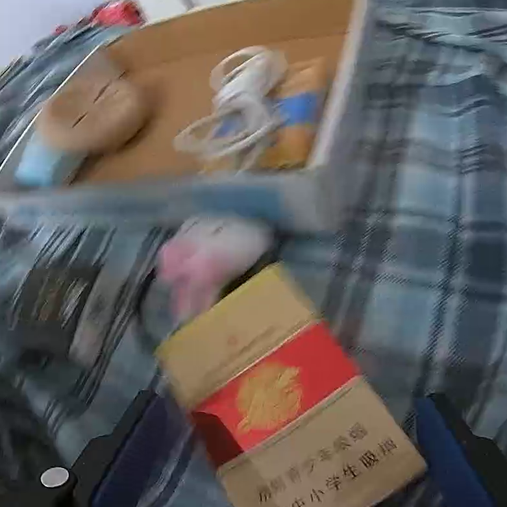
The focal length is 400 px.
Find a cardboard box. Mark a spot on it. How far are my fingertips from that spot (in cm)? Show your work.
Where the fingertips would meet: pixel (291, 401), depth ≈ 12.9 cm
Cardboard box: pixel (306, 448), depth ≈ 10.6 cm
Ahead = object depth − fingertip depth = 10.6 − 12.9 = -2.3 cm
Right of the fingertips ≈ 0.4 cm
Down from the fingertips ≈ 0.8 cm
Straight-line distance = √(ahead² + right² + down²) = √((-2.3)² + 0.4² + 0.8²) = 2.5 cm
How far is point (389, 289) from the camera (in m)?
0.151
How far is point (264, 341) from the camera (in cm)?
12.5
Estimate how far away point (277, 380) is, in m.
0.118
